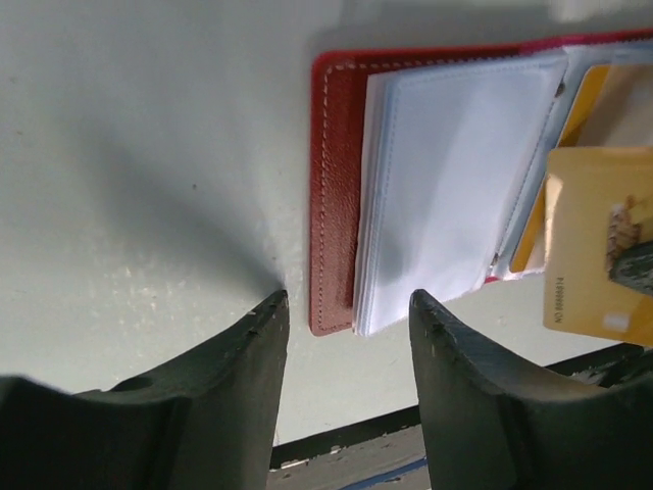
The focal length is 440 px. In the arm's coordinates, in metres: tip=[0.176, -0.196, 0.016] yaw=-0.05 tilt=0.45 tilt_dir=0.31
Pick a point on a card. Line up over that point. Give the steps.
Card: at (628, 194)
Spot straight below the gripper: (334, 283)
Error right in the image ~ 0.097 m
Error up in the image ~ 0.028 m
Image right, in the arm's axes = (cos(yaw), sin(yaw)) = (cos(-0.05), sin(-0.05)) = (0.999, -0.050)
Image up, in the arm's axes = (-sin(yaw), cos(yaw)) = (0.050, 0.999)
Move = error right * image right + error up * image up = 0.097 * (0.999, -0.050) + 0.028 * (0.050, 0.999) = (0.098, 0.023) m
Goal = tip + move = (0.176, -0.196) + (0.098, 0.023) = (0.274, -0.173) m
Length of the move = sqrt(0.098**2 + 0.023**2) = 0.101 m
Already lined up (within 0.02 m)? 0.101 >= 0.02, so no
